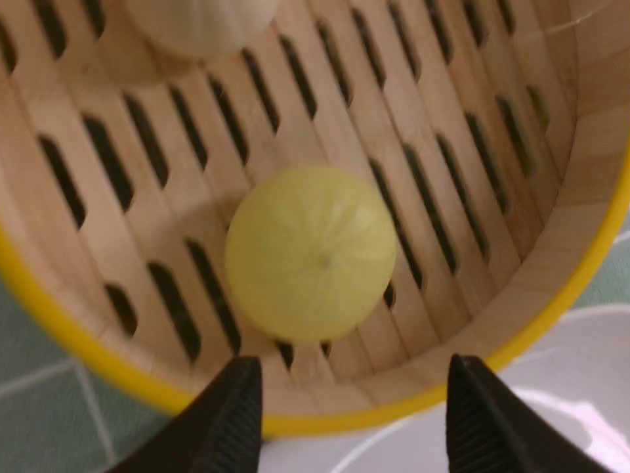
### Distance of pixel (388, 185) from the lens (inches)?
8.6 inches

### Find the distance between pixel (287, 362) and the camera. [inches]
8.2 inches

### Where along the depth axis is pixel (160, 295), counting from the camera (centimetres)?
20.2 centimetres

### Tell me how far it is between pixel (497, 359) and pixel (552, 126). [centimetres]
9.6 centimetres

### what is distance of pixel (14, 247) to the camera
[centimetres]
15.5 centimetres

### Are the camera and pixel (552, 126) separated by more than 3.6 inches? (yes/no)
yes

